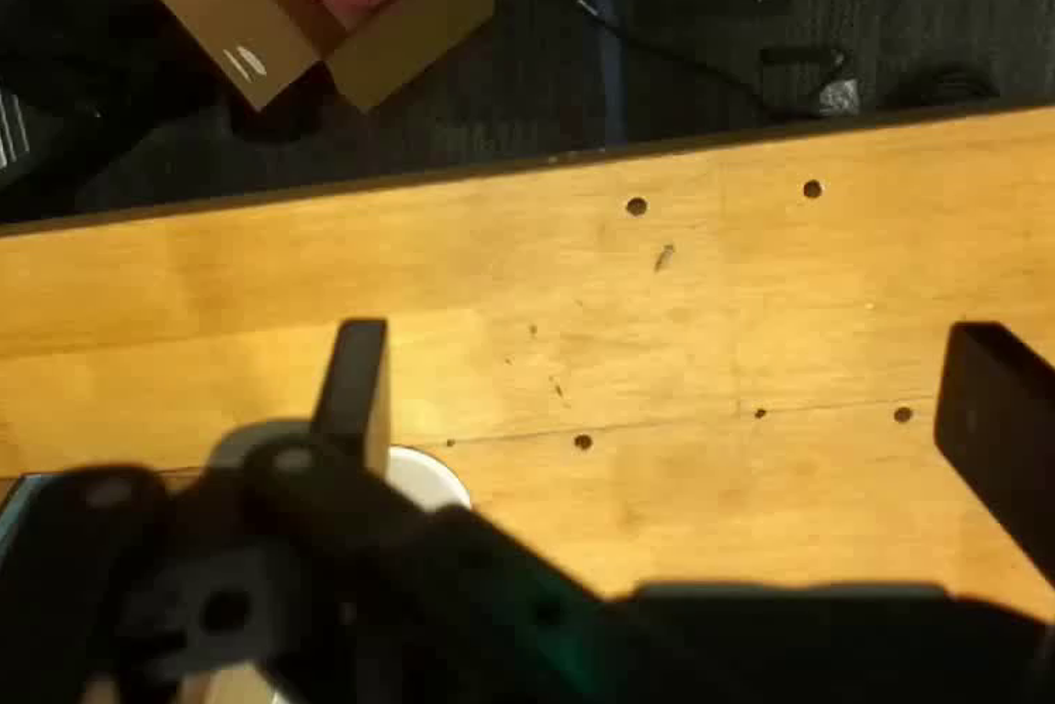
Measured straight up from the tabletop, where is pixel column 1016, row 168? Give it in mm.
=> 0 millimeters
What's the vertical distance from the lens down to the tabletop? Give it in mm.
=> 472 millimeters
